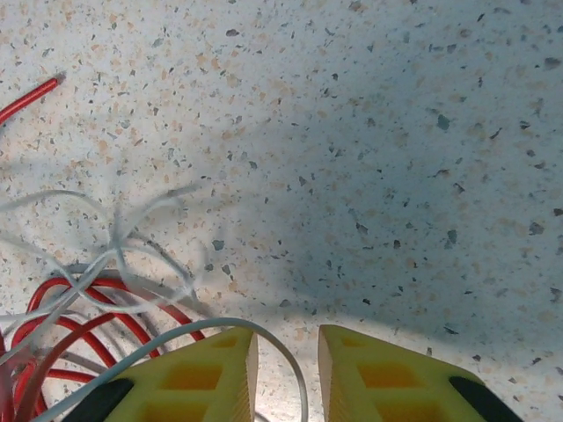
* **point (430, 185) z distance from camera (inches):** 4
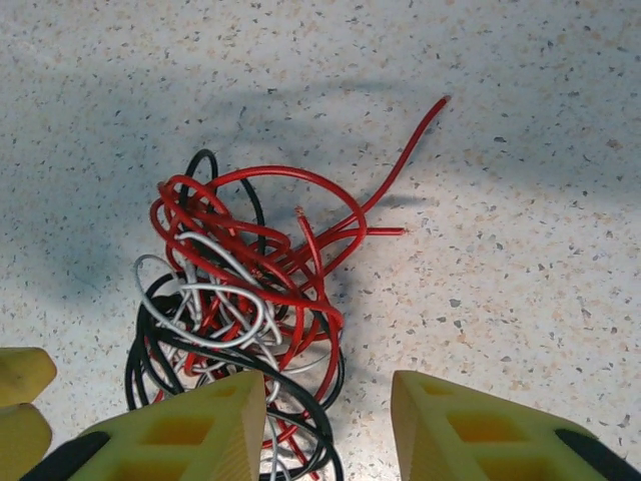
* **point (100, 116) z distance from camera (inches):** 9
